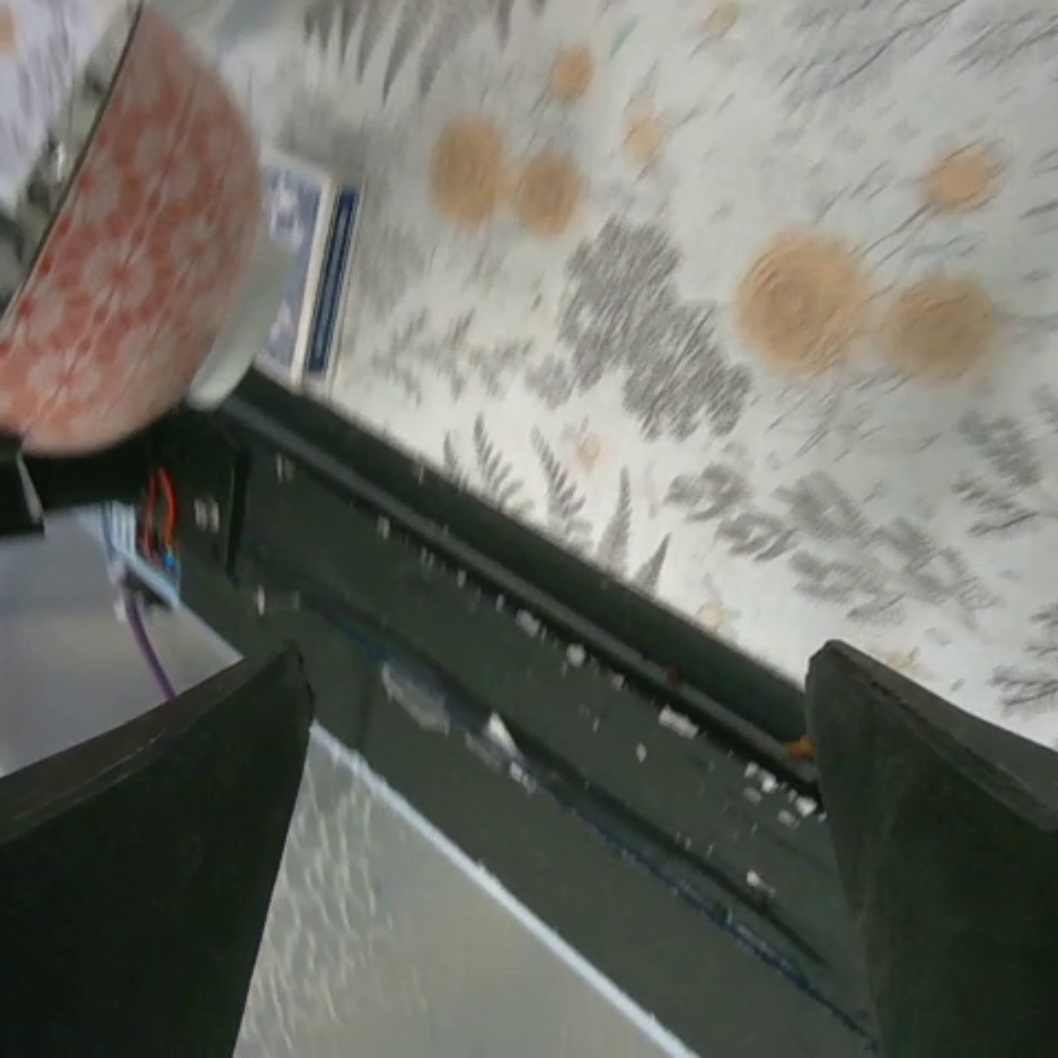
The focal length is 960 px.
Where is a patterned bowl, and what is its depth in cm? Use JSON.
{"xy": [126, 236], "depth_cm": 19.1}
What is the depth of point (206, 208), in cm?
20.3
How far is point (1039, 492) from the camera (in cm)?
24.6
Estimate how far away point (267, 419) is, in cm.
47.2
